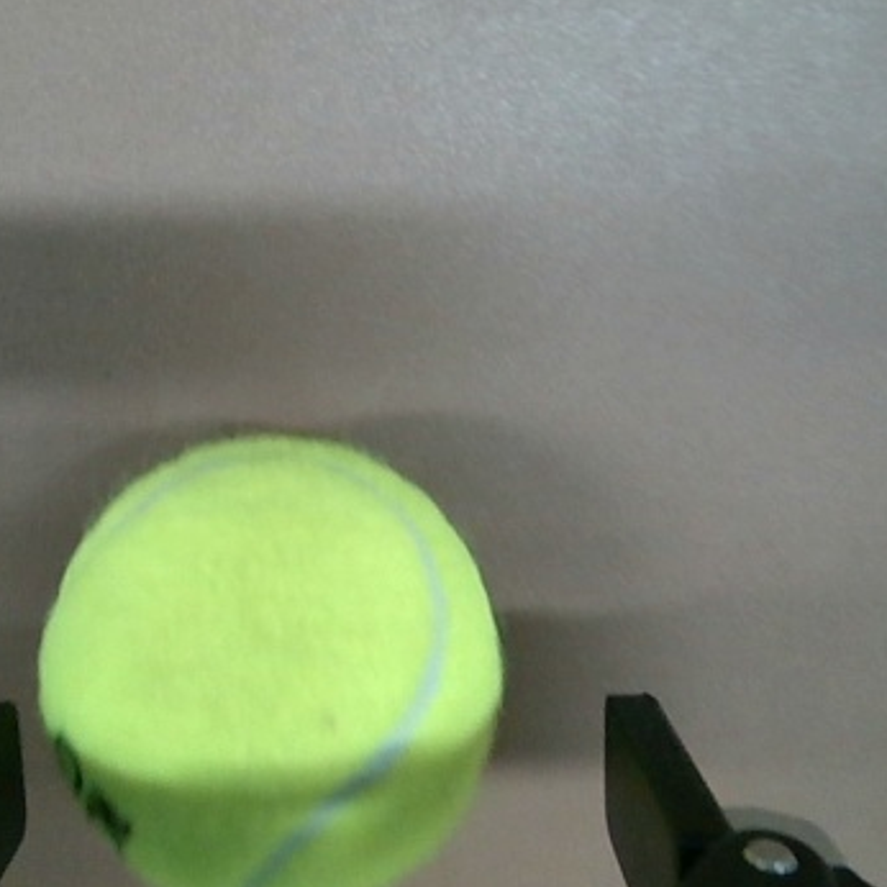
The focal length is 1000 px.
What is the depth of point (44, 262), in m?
0.16
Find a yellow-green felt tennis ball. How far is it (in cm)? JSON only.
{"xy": [267, 654], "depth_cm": 12.0}
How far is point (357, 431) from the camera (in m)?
0.17
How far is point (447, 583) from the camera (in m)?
0.13
